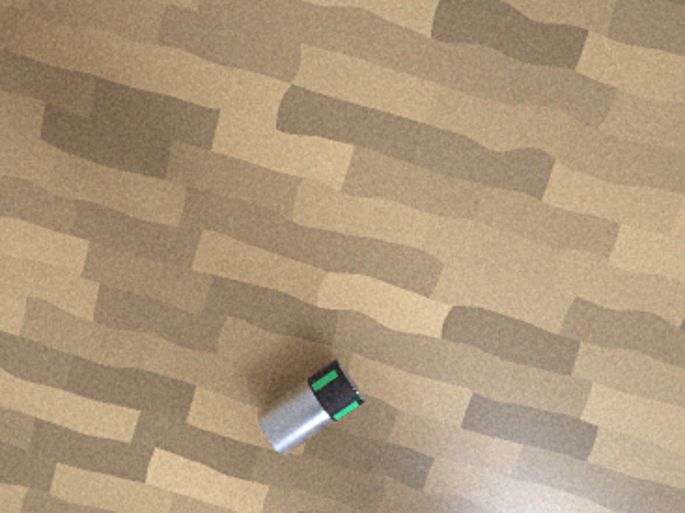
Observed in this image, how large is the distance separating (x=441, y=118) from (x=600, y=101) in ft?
0.255

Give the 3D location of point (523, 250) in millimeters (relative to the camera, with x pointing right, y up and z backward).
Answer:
(91, 1, -256)

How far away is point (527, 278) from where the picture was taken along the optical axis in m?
0.257

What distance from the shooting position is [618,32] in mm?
256

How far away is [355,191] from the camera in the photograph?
0.808 feet

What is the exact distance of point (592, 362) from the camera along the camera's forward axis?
0.262 metres

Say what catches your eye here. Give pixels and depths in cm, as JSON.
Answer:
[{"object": "battery", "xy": [310, 407], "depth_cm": 22.2}]

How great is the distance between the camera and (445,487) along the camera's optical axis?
25.7 cm

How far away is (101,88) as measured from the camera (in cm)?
23.2

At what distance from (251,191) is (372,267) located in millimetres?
75

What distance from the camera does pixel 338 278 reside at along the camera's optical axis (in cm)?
24.7

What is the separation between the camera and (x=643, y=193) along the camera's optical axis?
260 millimetres

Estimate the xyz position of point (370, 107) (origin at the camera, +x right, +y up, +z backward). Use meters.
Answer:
(0.012, 0.074, -0.245)
